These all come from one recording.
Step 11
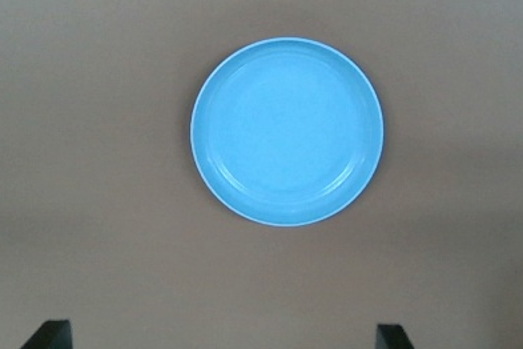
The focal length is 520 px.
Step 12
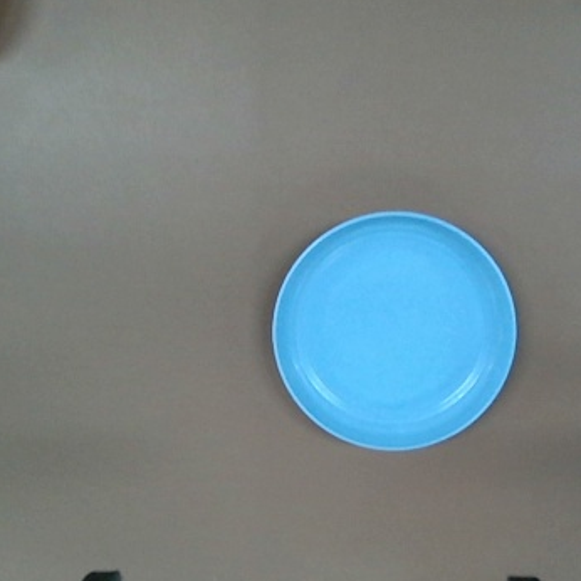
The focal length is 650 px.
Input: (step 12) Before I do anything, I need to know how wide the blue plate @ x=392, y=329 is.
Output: 20.0 centimetres
